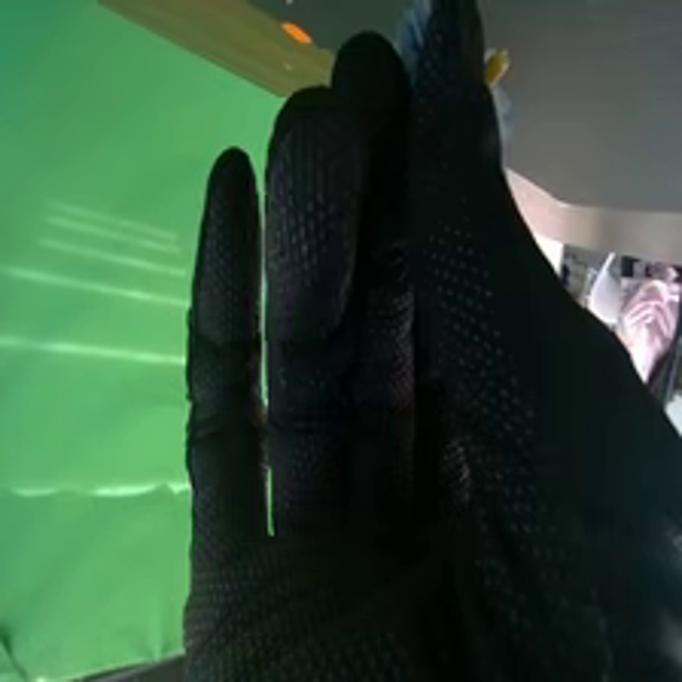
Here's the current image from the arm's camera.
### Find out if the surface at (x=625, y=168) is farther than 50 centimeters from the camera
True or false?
False.

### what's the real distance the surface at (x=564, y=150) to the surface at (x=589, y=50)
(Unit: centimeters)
10.5 centimeters.

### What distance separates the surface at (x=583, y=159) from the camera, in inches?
10.0 inches.

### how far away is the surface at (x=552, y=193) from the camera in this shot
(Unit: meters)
0.335 meters.

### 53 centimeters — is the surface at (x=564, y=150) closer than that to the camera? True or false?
True.

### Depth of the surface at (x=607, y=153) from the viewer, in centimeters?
23.6 centimeters.

